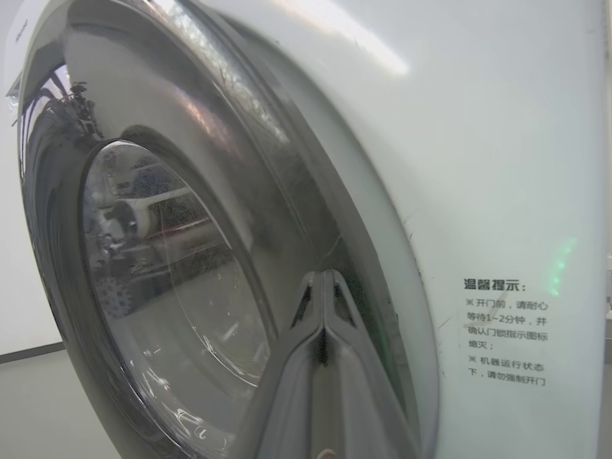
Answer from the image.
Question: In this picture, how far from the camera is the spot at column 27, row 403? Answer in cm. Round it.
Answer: 110 cm

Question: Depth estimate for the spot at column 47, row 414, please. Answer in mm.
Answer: 1015 mm

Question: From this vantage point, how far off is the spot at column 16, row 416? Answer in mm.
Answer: 1023 mm

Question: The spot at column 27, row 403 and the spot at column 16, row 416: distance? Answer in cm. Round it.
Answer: 8 cm

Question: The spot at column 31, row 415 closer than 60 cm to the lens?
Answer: nope

